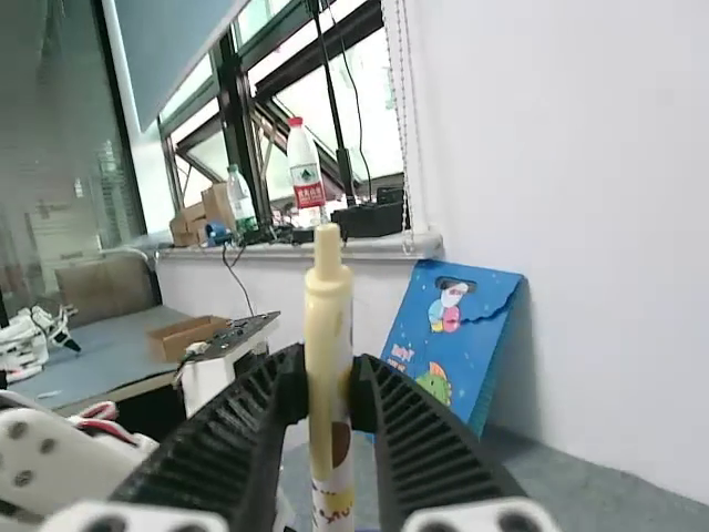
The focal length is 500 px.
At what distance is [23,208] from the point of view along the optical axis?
7.458 feet

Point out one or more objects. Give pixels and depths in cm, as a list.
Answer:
- blue gift bag [450,337]: 64.9 cm
- pen [328,366]: 11.4 cm

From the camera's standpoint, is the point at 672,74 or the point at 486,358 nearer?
the point at 672,74

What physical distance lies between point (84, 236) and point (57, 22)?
0.992m

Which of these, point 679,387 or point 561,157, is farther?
point 561,157

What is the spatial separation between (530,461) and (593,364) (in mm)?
144

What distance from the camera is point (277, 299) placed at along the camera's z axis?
1253 millimetres

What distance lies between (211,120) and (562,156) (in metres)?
1.725

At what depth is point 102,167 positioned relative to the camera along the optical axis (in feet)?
7.893

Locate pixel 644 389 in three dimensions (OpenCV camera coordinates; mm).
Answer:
(287, 127, 517)

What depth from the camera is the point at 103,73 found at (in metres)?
2.392

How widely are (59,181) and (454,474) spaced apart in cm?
270.2

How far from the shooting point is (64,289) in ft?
7.699

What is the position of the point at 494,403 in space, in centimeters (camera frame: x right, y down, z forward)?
(17.8, 18.9, 69.0)

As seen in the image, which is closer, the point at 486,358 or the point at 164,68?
the point at 486,358

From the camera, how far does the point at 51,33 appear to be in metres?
2.288

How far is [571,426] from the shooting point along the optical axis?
597 mm

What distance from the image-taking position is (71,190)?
2356mm
